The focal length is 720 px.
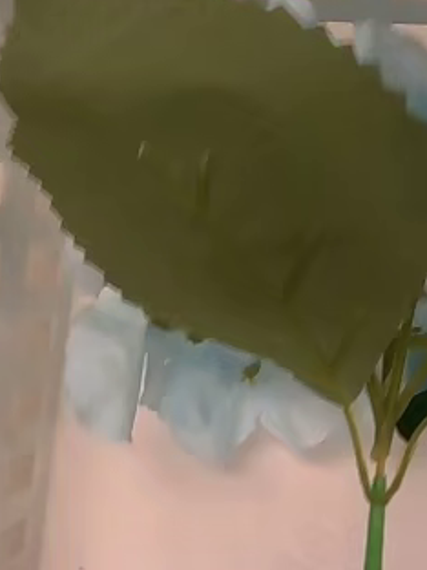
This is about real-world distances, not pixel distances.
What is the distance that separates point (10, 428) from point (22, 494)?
0.096 feet

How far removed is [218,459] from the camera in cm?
25.4

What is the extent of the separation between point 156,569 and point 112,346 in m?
0.088

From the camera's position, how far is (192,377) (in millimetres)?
244

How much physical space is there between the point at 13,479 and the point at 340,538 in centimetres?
11.7

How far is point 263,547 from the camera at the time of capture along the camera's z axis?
25.6cm

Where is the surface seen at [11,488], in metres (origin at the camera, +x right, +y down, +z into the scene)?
(-0.072, 0.073, 0.253)

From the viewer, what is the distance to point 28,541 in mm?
267

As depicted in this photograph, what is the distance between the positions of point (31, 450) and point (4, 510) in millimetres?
23

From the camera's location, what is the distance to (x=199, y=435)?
0.821ft

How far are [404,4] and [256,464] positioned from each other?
0.158 meters

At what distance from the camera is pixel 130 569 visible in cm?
26.9

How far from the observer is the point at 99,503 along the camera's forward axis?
0.272 metres

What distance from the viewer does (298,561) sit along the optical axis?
0.831ft

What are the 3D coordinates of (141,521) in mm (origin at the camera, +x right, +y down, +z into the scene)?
(-27, 89, 268)

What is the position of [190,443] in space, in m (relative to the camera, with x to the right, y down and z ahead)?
(-0.008, 0.056, 0.254)

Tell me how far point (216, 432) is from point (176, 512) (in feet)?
0.131

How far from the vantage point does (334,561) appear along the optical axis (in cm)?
25.0
